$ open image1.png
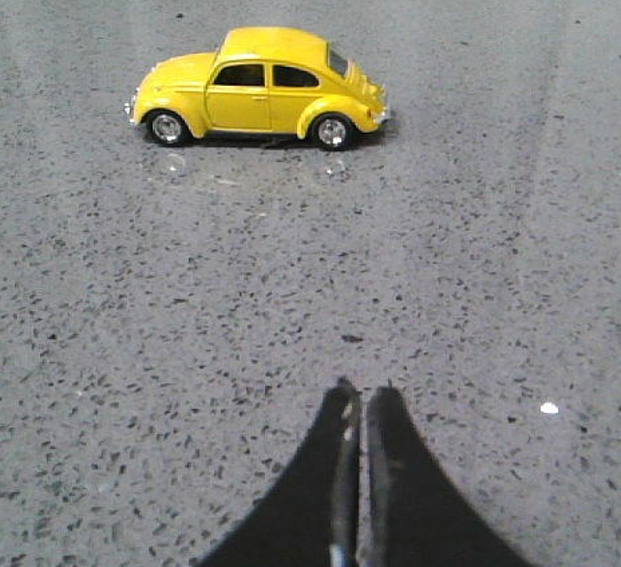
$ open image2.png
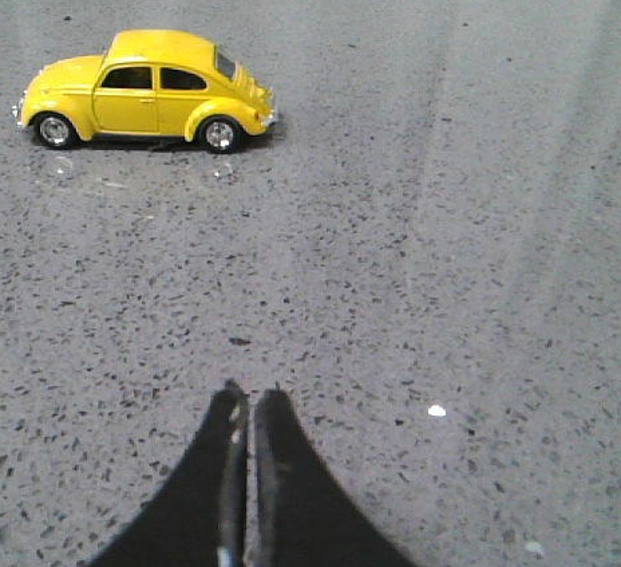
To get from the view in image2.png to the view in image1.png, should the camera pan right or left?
left
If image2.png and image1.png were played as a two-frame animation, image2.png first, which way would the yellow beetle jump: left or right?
right
